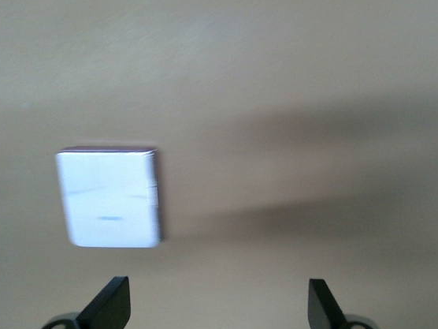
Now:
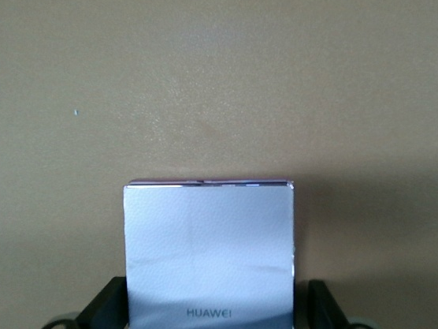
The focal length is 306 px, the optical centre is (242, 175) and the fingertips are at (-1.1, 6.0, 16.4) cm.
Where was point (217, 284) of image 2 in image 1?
[112, 204]
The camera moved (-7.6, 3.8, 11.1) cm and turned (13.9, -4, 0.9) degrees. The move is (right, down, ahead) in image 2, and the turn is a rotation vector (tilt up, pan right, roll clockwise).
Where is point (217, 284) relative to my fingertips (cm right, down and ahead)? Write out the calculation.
Same point in image 1: (112, 204)
Lens distortion: small
Without the rotation = (112, 204) rotated by (-13.9, 4, -0.9) degrees = (131, 282)
Disparity in x = 131 − 217 = -86 px
Pixels from centre = 131 − 242 = -111 px
Depth = (focal length × move right − pixels from centre × move ahead) ÷ disparity = (306 × (-7.6) − (-111) × 11.1) ÷ (-86) = (-2325.6 − (-1232.1)) ÷ (-86) = -1093.5 ÷ (-86) = 12.7 cm
Right of the camera = (x − centre x) × depth ÷ focal length = (217 − 242) × 12.7 ÷ 306 = -1.0 cm
Down from the camera = (y − centre y) × depth ÷ focal length = (284 − 175) × 12.7 ÷ 306 = 4.5 cm
Offset = (right, down, depth) − fingertips = (-1.0, 4.5, 12.7) − (-1.1, 6.0, 16.4) = (0.1, -1.5, -3.7) cm
If I closed now, would that point be between the fingertips? maybe
